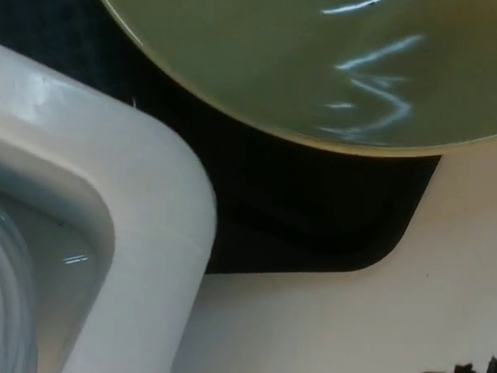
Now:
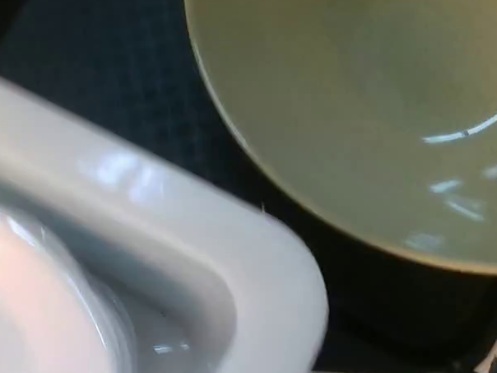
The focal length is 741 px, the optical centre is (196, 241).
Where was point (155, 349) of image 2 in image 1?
[59, 259]
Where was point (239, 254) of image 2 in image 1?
[113, 161]
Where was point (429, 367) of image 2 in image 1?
[340, 257]
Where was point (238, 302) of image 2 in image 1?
[115, 217]
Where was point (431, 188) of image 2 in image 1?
[334, 66]
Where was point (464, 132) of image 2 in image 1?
[369, 1]
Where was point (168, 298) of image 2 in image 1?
[56, 207]
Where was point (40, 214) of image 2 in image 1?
out of view
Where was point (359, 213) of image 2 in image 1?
[257, 100]
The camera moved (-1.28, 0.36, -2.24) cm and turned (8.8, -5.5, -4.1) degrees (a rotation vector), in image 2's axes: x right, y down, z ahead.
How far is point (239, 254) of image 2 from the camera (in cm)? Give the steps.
Same point in image 1: (113, 161)
Lens distortion: small
Corrected for the turn = (113, 161) rotated by (-8.8, 5.5, 4.1) degrees = (187, 272)
Parallax in x = 187 − 239 = -52 px
Pixels from centre = 187 − 196 = -9 px
Depth = (focal length × move right − pixels from centre × move ahead) ÷ parallax = (741 × (-1.28) − (-9) × (-2.24)) ÷ (-52) = (-948.48 − 20.16) ÷ (-52) = -968.64 ÷ (-52) = 18.6 cm
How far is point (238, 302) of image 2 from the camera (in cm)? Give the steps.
Same point in image 1: (115, 217)
Lens distortion: small
Corrected for the turn = (115, 217) rotated by (-8.8, 5.5, 4.1) degrees = (184, 328)
Parallax in x = 184 − 238 = -54 px
Pixels from centre = 184 − 196 = -12 px
Depth = (focal length × move right − pixels from centre × move ahead) ÷ parallax = (741 × (-1.28) − (-12) × (-2.24)) ÷ (-54) = (-948.48 − 26.88) ÷ (-54) = -975.36 ÷ (-54) = 18.1 cm
